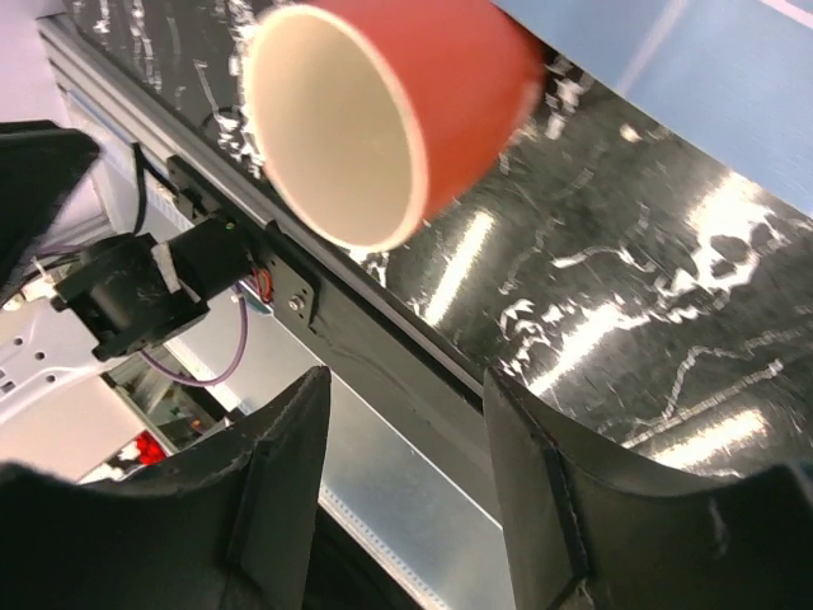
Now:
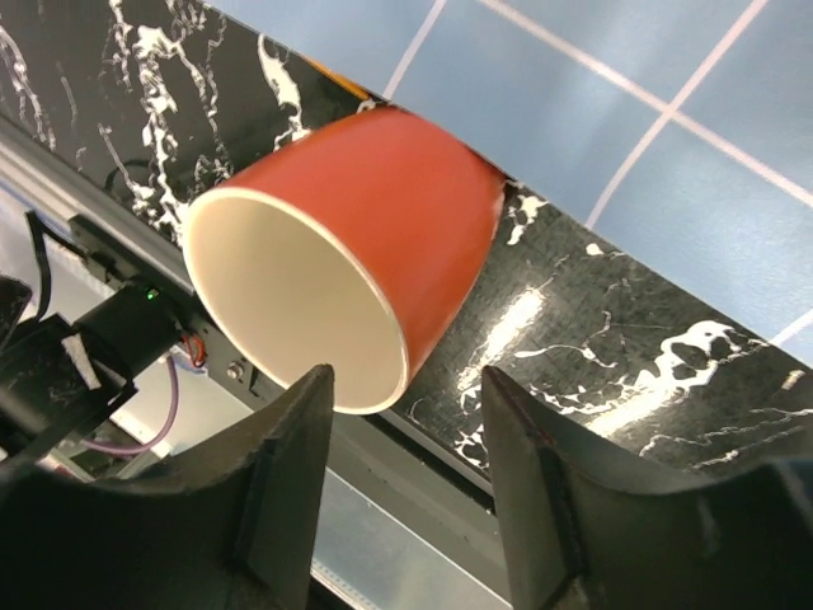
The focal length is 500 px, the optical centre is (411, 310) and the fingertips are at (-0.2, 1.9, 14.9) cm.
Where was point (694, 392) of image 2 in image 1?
[735, 293]
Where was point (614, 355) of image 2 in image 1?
[651, 255]
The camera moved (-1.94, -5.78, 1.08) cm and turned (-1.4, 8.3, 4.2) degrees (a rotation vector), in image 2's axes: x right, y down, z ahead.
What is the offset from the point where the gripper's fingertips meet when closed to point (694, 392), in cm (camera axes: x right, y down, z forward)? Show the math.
Same point in image 1: (735, 293)
Lens distortion: small
Without the rotation = (735, 293) rotated by (1.4, -8.3, -4.2) degrees = (639, 263)
Shift in y = 263 - 392 = -129 px
Pixels from centre = 263 - 310 = -47 px
Depth = (focal length · move down - pixels from centre · move ahead) / shift = (500 · (-5.78) - (-47) · 1.08) / (-129) = (-2890 - (-50.76)) / (-129) = -2839.24 / (-129) = 22.0 cm
Right of the camera = (x - centre x) · depth / focal length = (694 - 411) · 22.0 / 500 = 12.5 cm
Down from the camera = (y - centre y) · depth / focal length = (392 - 310) · 22.0 / 500 = 3.6 cm
Offset = (right, down, depth) - fingertips = (12.5, 3.6, 22.0) - (-0.2, 1.9, 14.9) = (12.7, 1.7, 7.1) cm
Between the fingers? no
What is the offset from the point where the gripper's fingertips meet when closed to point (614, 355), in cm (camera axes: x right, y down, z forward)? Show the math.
Same point in image 1: (651, 255)
Lens distortion: small
Without the rotation = (651, 255) rotated by (1.4, -8.3, -4.2) degrees = (563, 232)
Shift in y = 232 - 355 = -123 px
Pixels from centre = 232 - 310 = -78 px
Depth = (focal length · move down - pixels from centre · move ahead) / shift = (500 · (-5.78) - (-78) · 1.08) / (-123) = (-2890 - (-84.24)) / (-123) = -2805.76 / (-123) = 22.8 cm
Right of the camera = (x - centre x) · depth / focal length = (614 - 411) · 22.8 / 500 = 9.3 cm
Down from the camera = (y - centre y) · depth / focal length = (355 - 310) · 22.8 / 500 = 2.1 cm
Offset = (right, down, depth) - fingertips = (9.3, 2.1, 22.8) - (-0.2, 1.9, 14.9) = (9.5, 0.2, 7.9) cm
Between the fingers? no
